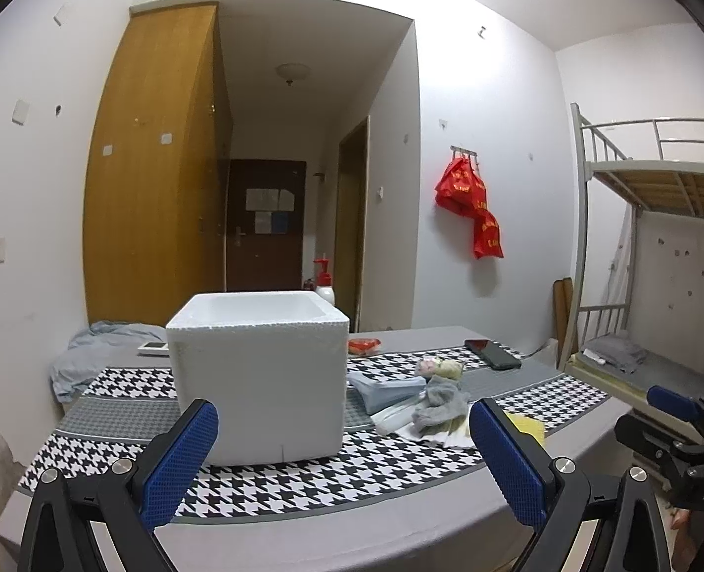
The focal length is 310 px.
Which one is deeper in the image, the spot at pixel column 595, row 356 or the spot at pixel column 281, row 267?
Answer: the spot at pixel column 281, row 267
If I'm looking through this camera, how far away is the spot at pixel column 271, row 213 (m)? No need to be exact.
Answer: 3.9 metres
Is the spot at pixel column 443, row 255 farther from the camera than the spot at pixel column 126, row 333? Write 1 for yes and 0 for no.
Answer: 1
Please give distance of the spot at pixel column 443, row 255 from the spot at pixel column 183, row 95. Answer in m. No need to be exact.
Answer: 1.7 metres
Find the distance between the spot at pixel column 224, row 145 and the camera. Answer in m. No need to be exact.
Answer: 2.9 metres
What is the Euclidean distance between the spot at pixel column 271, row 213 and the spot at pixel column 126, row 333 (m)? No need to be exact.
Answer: 2.9 metres
